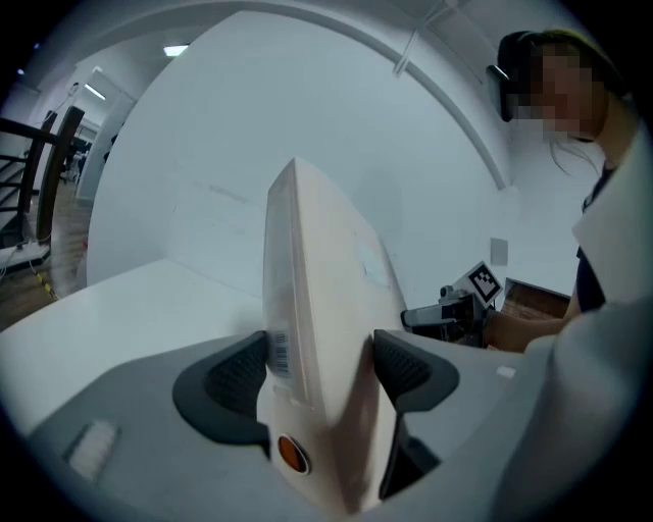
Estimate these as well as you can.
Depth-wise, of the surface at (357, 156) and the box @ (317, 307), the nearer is the box @ (317, 307).
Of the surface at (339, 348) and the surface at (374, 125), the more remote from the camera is the surface at (374, 125).
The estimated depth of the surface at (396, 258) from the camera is 62.1 cm.
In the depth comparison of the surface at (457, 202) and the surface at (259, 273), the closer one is the surface at (259, 273).
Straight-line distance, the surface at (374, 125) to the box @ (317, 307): 74.8 cm.
